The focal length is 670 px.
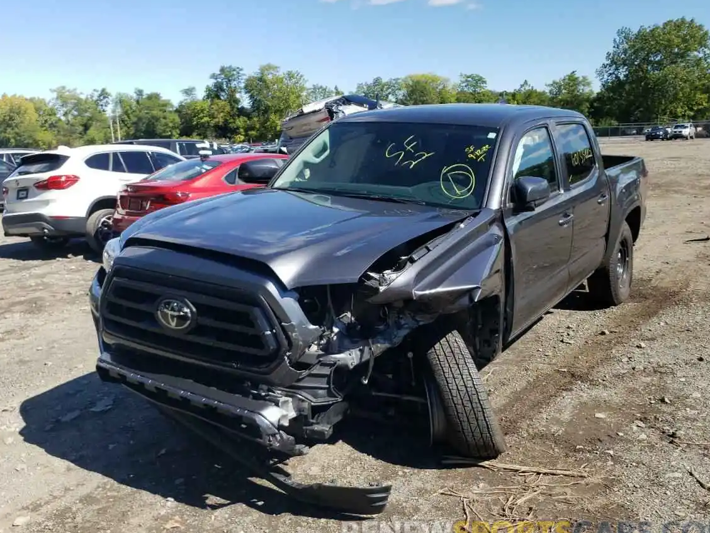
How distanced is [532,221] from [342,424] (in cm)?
181

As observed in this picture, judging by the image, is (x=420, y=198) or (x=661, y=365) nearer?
(x=420, y=198)

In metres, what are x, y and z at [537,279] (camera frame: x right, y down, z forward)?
(1.24, 0.09, 4.56)

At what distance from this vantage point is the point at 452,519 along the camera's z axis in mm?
3276

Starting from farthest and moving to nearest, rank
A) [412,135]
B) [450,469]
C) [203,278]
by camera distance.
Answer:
[412,135], [450,469], [203,278]

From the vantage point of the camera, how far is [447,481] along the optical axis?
11.9 feet

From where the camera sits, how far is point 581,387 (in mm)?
4871

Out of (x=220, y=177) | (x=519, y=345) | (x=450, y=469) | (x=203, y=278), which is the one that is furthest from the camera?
(x=220, y=177)

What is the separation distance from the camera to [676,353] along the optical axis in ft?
17.9

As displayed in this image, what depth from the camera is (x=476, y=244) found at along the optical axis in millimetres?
3758

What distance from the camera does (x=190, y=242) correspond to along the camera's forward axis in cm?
329

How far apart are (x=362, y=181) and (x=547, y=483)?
2178 mm

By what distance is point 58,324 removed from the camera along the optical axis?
672cm

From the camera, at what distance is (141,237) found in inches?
138

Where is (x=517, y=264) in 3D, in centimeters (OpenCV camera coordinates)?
(101, -1, 417)

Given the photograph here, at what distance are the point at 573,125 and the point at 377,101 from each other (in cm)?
1075

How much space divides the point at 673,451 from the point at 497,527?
4.40 feet

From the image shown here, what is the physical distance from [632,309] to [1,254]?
957cm

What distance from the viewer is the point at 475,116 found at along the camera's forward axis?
188 inches

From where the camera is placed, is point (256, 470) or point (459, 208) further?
point (459, 208)

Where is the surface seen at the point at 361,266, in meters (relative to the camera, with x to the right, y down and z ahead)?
(0.03, 0.00, 3.11)

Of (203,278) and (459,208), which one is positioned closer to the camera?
(203,278)

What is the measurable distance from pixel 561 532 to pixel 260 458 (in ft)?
5.20
